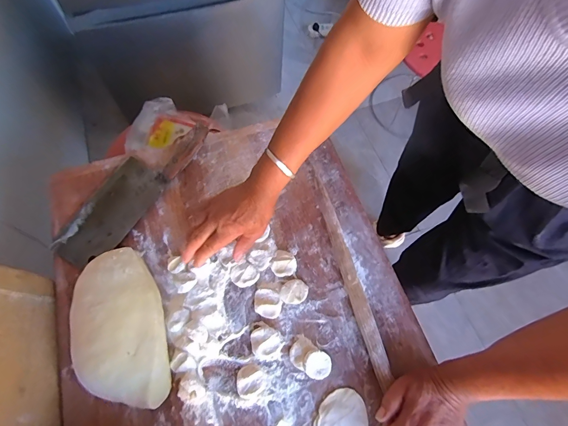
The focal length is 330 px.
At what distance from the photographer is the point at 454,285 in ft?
2.023

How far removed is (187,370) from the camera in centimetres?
43.6

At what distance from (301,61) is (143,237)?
1.261 meters

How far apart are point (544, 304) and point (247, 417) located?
41.40 inches

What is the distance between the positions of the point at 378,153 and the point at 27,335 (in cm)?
116.9

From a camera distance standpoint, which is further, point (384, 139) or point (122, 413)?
point (384, 139)

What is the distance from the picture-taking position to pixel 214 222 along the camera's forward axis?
0.449 meters

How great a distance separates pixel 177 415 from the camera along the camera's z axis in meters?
0.423

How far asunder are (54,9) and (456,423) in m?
1.658

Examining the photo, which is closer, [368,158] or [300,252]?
[300,252]

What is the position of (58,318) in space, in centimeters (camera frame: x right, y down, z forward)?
(-32.1, 15.0, 47.2)

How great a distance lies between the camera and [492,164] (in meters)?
0.439

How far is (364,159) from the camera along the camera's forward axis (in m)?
1.276

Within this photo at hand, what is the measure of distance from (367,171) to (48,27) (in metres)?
1.283

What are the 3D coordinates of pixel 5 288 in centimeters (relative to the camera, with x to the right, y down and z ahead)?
(-34.8, 9.4, 41.3)

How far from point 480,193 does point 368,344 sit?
26.3 cm

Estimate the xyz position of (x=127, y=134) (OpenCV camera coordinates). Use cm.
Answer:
(-35.5, -17.7, 75.2)

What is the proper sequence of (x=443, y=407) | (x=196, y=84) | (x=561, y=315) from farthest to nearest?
(x=196, y=84), (x=443, y=407), (x=561, y=315)

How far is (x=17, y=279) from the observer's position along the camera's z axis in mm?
430

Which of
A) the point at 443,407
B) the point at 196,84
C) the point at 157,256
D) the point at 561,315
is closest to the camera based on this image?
the point at 561,315

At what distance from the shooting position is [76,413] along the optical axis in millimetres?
424

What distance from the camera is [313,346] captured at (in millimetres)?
452

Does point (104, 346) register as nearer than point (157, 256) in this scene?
Yes
